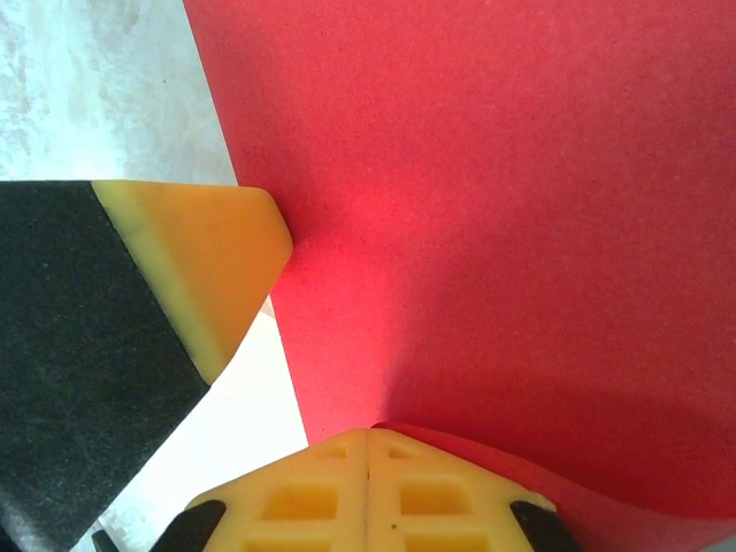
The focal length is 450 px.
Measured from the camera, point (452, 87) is 2.6 inches away.
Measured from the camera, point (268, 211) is 3.7 inches away.
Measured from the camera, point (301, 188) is 3.7 inches away.
